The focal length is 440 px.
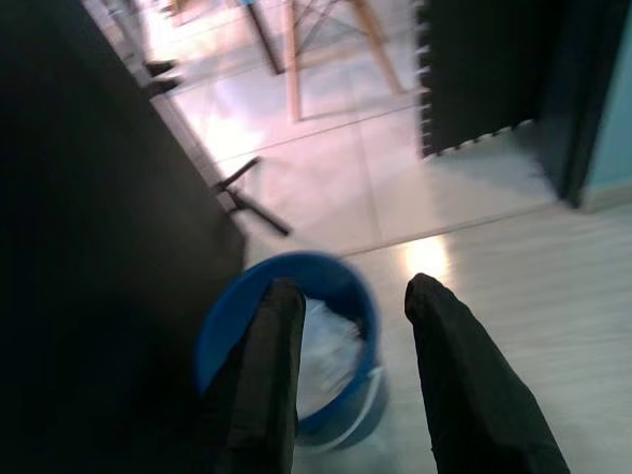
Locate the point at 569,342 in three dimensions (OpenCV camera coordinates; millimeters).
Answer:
(470, 196, 801)

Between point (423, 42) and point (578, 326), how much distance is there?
2.063 feet

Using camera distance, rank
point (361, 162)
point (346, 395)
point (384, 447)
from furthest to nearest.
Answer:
point (361, 162), point (384, 447), point (346, 395)

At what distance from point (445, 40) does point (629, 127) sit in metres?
0.392

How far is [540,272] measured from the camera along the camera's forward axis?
2.880 ft

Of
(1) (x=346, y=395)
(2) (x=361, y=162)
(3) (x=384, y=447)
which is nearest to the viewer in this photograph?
(1) (x=346, y=395)

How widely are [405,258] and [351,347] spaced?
301mm

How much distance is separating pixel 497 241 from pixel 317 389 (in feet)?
1.663

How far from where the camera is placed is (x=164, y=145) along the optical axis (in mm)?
947

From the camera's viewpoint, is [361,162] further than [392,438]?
Yes

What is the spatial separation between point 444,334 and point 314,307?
0.768 meters

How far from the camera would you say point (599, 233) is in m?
0.881

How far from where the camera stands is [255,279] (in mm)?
808

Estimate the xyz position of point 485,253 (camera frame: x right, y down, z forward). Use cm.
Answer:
(36.8, 3.6, 94.3)

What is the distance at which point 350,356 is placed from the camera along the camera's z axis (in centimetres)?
77.6

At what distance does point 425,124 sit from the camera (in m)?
1.092

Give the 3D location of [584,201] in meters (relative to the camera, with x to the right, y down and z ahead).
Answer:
(0.583, -0.078, 0.932)

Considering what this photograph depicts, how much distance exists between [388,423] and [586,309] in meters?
0.432

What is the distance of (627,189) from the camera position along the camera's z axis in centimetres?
91.3

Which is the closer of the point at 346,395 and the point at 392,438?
the point at 346,395

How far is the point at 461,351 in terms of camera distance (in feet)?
0.245

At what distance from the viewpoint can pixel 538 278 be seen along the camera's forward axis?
0.874 meters
